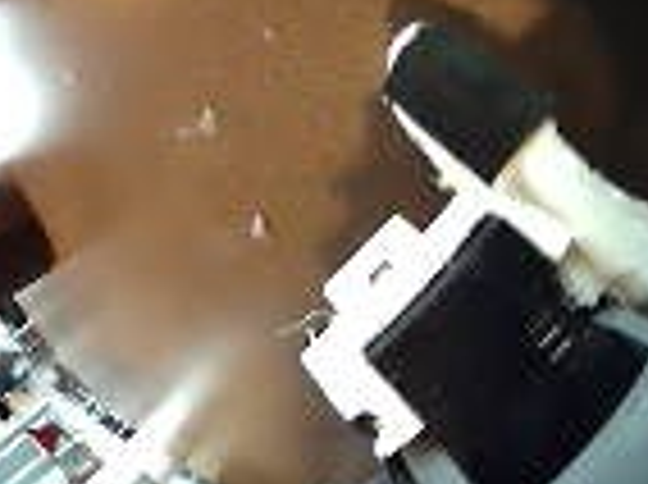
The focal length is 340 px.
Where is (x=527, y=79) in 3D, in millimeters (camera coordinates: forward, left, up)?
(75, -52, 35)

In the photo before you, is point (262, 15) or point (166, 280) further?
point (166, 280)

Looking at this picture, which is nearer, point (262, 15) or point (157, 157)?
point (262, 15)

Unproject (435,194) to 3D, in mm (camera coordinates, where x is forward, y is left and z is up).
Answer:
(99, -32, 12)

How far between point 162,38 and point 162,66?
0.41 inches

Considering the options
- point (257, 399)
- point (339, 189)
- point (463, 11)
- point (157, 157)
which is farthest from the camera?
point (257, 399)

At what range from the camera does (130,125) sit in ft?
0.409

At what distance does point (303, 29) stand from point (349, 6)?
0.047 feet

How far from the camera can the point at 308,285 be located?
13.6 cm

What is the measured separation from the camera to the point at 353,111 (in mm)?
92

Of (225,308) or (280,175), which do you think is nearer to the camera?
(280,175)

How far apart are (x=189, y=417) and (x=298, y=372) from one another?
0.615ft

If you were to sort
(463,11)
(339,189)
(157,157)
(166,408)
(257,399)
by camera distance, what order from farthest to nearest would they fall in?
1. (166,408)
2. (257,399)
3. (157,157)
4. (339,189)
5. (463,11)

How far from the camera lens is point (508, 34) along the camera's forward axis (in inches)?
2.74

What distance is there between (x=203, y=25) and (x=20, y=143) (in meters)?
0.195

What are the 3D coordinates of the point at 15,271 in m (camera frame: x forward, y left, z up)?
(0.210, 0.242, -0.040)

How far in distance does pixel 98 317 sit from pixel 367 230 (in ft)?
0.868

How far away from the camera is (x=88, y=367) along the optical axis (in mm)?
385

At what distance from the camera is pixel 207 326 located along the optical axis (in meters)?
0.186

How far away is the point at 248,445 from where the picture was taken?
0.263 meters

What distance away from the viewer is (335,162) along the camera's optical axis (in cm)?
10.3

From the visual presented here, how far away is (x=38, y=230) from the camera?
22.4cm

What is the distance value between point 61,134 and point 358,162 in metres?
0.165
